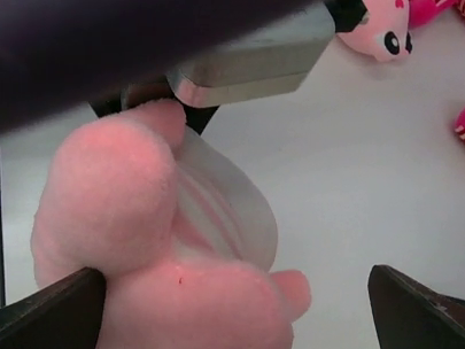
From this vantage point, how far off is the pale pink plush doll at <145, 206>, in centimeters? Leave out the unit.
12.7
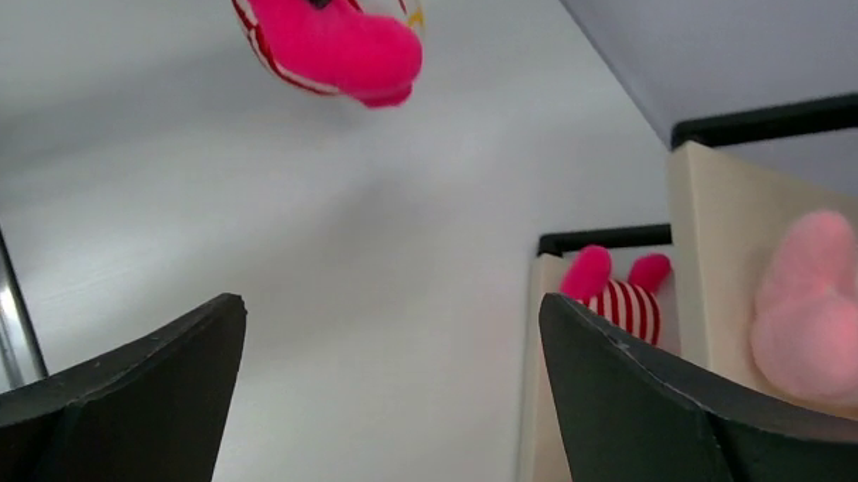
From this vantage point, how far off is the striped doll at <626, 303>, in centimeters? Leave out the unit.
47.1
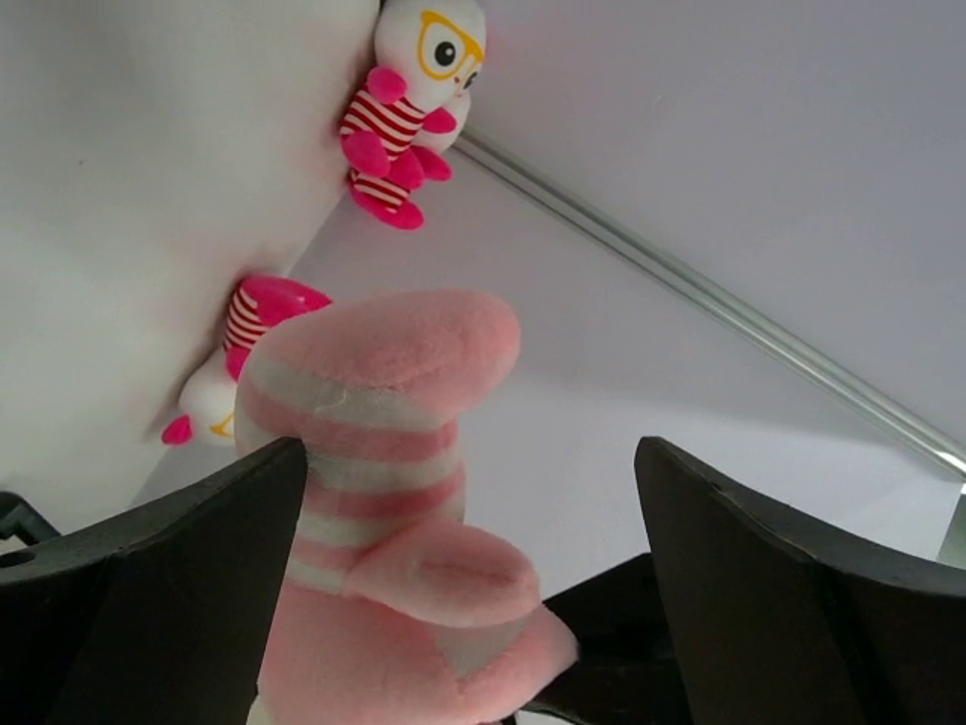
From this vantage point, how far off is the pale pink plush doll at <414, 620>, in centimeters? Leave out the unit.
16.3
